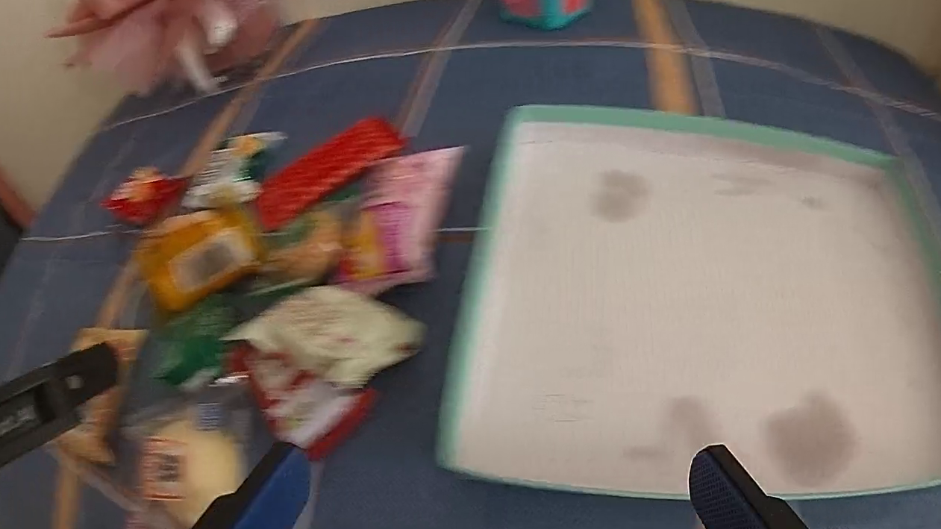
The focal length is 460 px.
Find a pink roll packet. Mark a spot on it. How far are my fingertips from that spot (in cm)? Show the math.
Where the fingertips would meet: pixel (498, 436), depth ≈ 12.9 cm
Pink roll packet: pixel (389, 238), depth ≈ 23.8 cm
Forward = object depth - fingertip depth = 23.8 - 12.9 = 10.9 cm
Right of the fingertips ≈ -5.7 cm
Down from the fingertips ≈ -7.5 cm
Straight-line distance = √(forward² + right² + down²) = √(10.9² + (-5.7)² + (-7.5)²) = 14.4 cm
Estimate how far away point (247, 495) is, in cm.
7.5
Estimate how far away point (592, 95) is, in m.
0.333
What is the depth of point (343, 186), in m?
0.314
